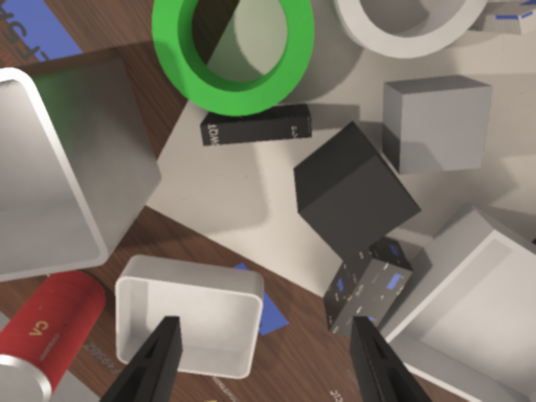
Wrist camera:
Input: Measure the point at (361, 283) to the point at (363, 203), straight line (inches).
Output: 4 inches
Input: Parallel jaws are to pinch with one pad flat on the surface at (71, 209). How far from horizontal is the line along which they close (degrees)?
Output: 0°
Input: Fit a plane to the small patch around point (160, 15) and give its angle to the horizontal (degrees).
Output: 0°
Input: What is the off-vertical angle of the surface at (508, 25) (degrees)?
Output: 0°
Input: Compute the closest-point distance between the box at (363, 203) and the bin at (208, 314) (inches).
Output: 4 inches
